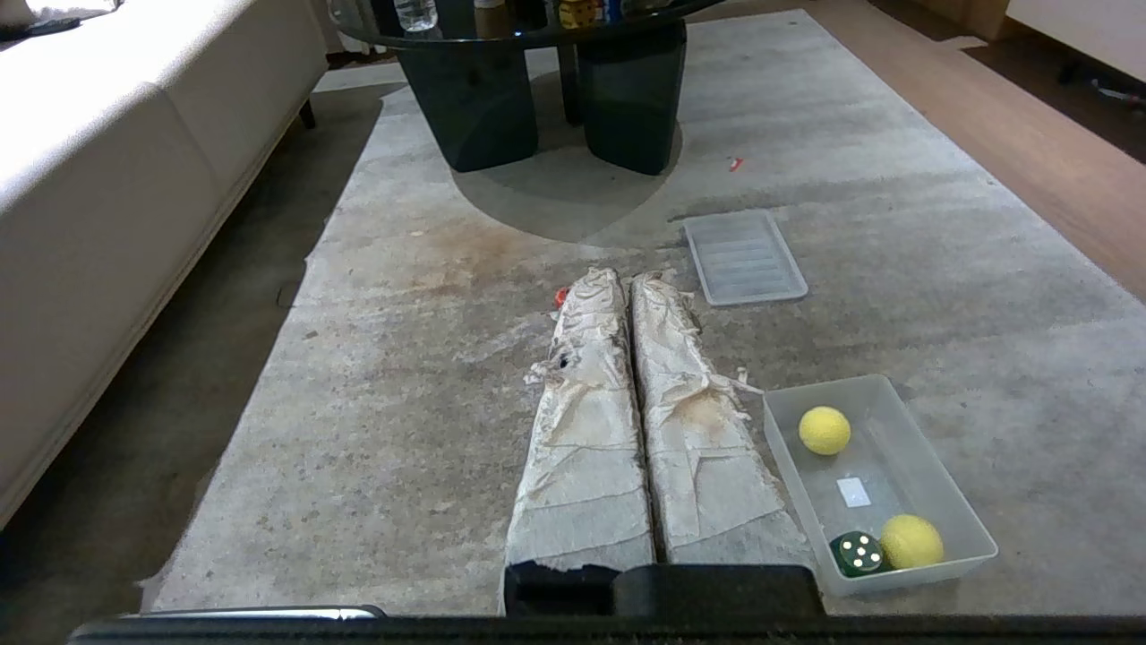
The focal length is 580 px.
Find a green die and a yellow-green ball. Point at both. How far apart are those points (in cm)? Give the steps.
Green die: pixel (857, 552), depth ~ 67.3 cm
Yellow-green ball: pixel (825, 428), depth ~ 79.1 cm
Offset across the image ~ 12.6 cm
Depth offset = 79.1 - 67.3 = 11.8 cm
Total distance = sqrt(offset across the image**2 + depth offset**2) = sqrt(12.6**2 + 11.8**2) = 17.3 cm
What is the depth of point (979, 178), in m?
1.281
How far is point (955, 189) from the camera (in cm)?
126.2
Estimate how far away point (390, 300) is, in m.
1.186
